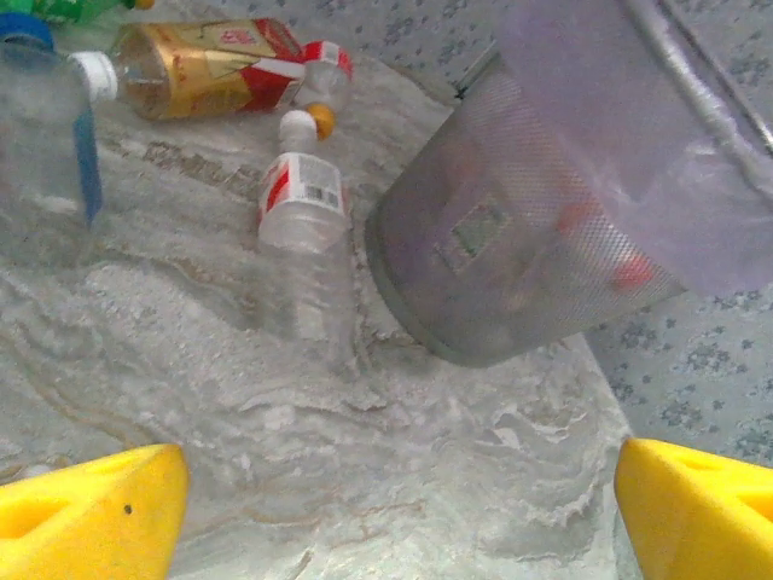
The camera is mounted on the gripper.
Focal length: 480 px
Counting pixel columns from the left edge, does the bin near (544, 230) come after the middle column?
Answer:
yes
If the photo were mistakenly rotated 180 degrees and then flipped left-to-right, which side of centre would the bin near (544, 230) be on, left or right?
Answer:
right
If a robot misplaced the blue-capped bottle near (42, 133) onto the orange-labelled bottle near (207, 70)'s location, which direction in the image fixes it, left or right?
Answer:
left
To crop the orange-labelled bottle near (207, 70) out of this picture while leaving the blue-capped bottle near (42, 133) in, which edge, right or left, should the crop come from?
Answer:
right
